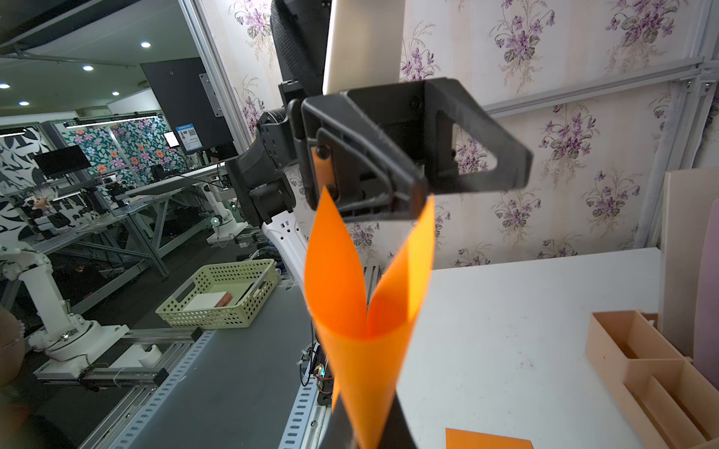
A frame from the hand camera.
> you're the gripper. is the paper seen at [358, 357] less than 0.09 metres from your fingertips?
yes
